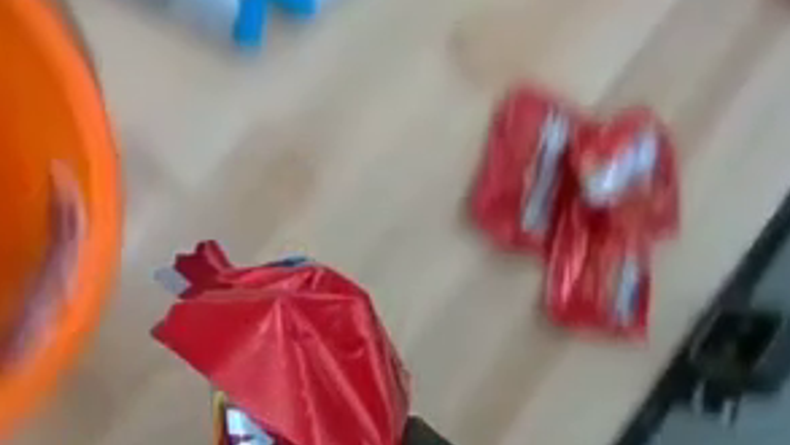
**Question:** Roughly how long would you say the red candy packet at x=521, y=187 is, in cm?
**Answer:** around 8.4 cm

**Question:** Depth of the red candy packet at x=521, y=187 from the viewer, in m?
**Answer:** About 0.454 m.

